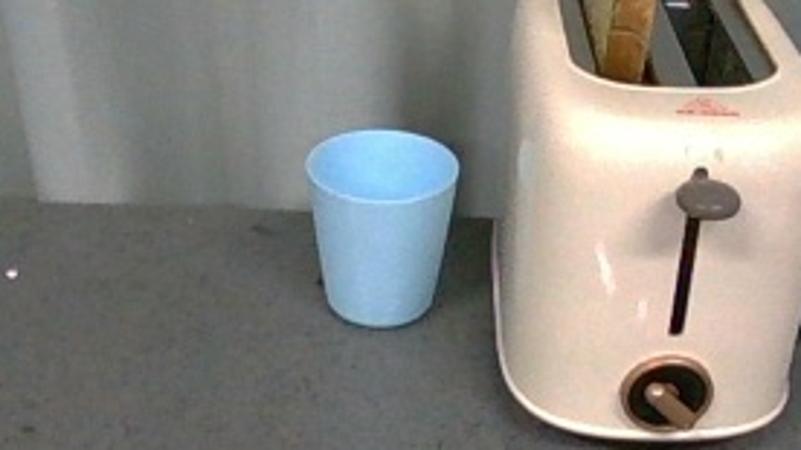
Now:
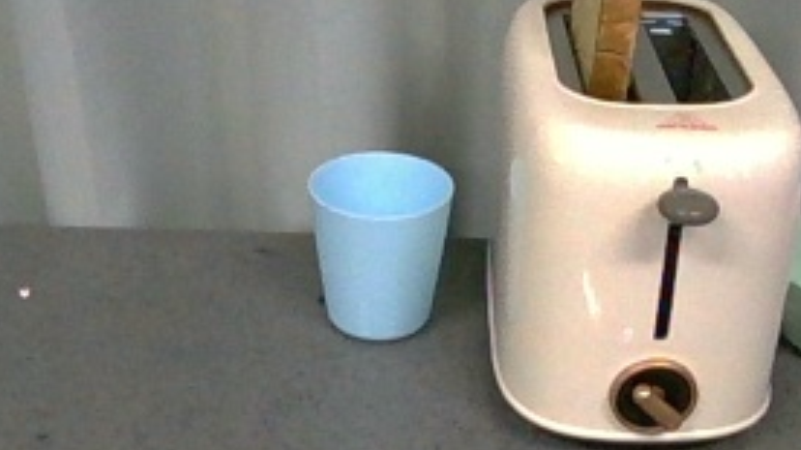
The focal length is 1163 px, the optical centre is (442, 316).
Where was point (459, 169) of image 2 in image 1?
[465, 147]
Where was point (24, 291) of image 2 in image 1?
[12, 272]
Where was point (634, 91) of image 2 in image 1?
[650, 71]
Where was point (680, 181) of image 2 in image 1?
[700, 171]
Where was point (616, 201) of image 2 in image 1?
[631, 190]
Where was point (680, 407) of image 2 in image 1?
[695, 406]
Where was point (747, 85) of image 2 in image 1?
[770, 67]
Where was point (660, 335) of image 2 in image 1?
[675, 331]
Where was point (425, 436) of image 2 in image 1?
[427, 431]
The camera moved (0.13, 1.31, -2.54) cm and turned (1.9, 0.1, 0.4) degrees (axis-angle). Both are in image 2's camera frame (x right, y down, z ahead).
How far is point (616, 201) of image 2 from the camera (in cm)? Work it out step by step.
Match in image 1: (631, 190)
Lens distortion: small
Without the rotation = (631, 190) rotated by (-1.9, -0.1, -0.4) degrees = (628, 228)
Parallax in y = 228 - 201 = 27 px
Pixels from centre = 228 - 316 = -88 px
Depth = (focal length × move down - pixels from centre × move ahead) / parallax = (1163 × 1.31 - (-88) × (-2.54)) / 27 = (1523.53 - 223.52) / 27 = 1300.01 / 27 = 48.1 cm
